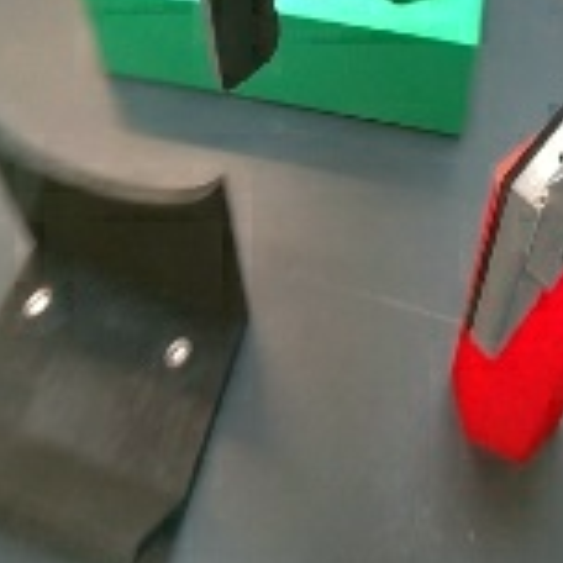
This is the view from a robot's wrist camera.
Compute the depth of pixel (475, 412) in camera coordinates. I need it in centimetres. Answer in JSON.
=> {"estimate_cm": 23.7}
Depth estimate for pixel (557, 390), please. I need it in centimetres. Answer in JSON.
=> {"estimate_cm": 20.4}
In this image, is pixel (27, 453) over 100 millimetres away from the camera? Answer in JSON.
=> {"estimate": true}
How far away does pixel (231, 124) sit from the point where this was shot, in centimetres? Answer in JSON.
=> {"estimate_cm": 35.0}
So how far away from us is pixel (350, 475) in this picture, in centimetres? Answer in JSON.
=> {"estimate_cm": 24.8}
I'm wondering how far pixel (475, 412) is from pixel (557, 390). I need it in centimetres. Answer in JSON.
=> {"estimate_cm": 4.0}
